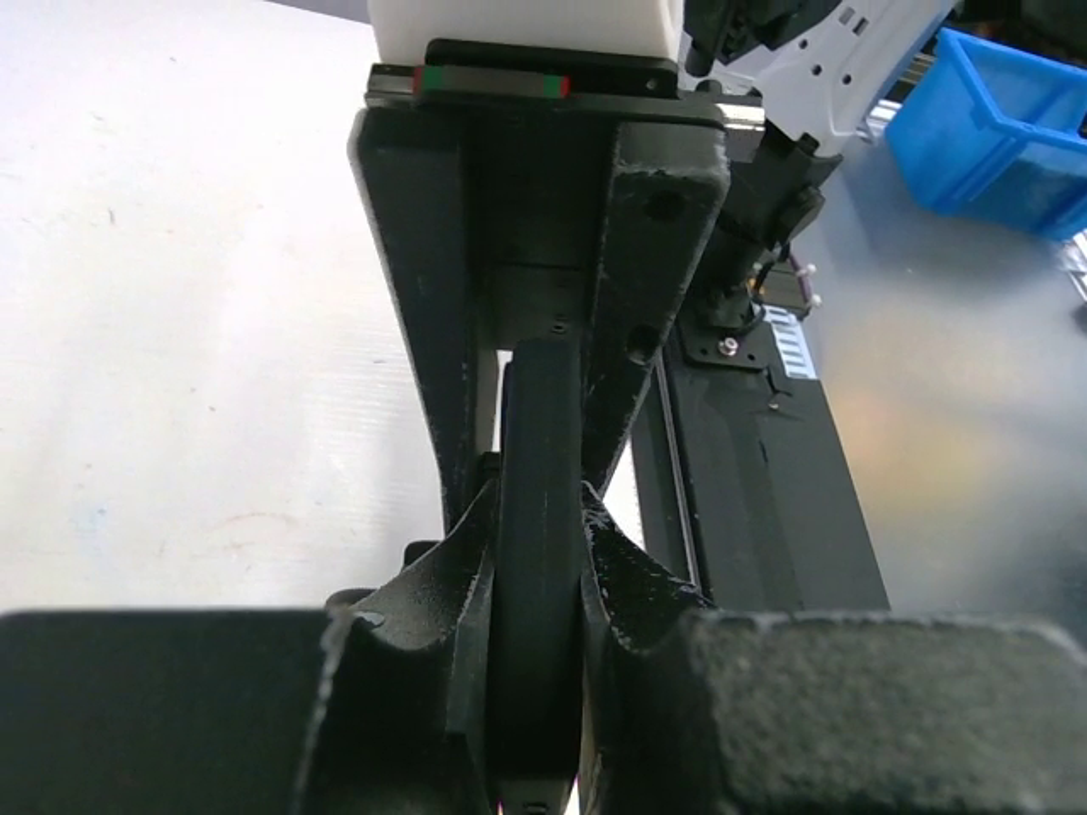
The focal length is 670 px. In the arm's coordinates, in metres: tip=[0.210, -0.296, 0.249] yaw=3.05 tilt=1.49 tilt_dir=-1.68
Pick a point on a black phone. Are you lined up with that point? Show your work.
Black phone: at (540, 511)
Spot straight below the gripper: (540, 495)
Gap right in the image ≈ -0.011 m
Gap up in the image ≈ -0.025 m
Image right, in the arm's axes = (cos(yaw), sin(yaw)) = (cos(3.05), sin(3.05)) = (-0.996, 0.091)
Image up, in the arm's axes = (-sin(yaw), cos(yaw)) = (-0.091, -0.996)
Move = gap right × image right + gap up × image up = -0.011 × (-0.996, 0.091) + (-0.025) × (-0.091, -0.996) = (0.013, 0.024) m
Goal = tip + move = (0.210, -0.296) + (0.013, 0.024) = (0.223, -0.272) m
Distance to move = √(0.013² + 0.024²) = 0.027 m
Lined up (within 0.02 m)? 0.027 ≥ 0.02, so no
